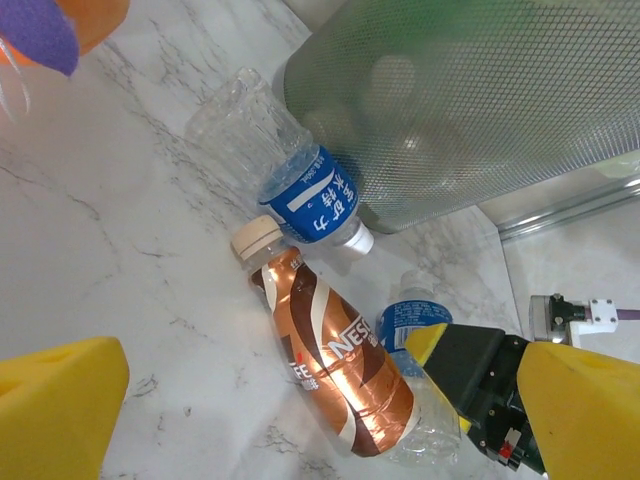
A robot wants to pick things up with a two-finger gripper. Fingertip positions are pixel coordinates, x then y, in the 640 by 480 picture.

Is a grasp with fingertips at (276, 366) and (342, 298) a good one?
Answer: Yes

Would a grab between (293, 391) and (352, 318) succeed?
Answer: Yes

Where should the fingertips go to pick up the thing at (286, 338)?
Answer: [[277, 370], [313, 265]]

